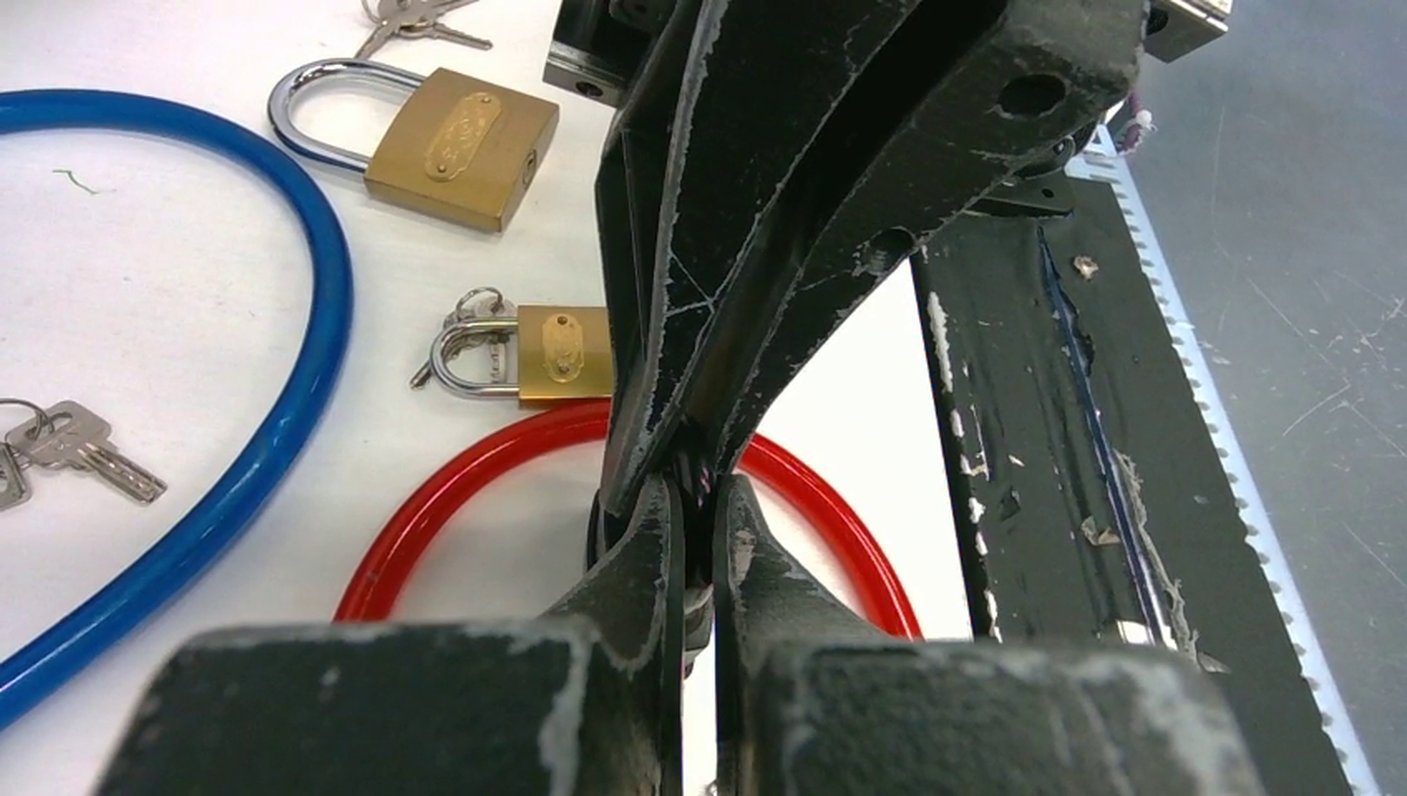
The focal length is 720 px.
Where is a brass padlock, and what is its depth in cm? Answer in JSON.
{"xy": [452, 166], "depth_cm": 25.6}
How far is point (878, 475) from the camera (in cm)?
25.1
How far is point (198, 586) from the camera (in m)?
0.189
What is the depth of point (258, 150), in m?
0.251
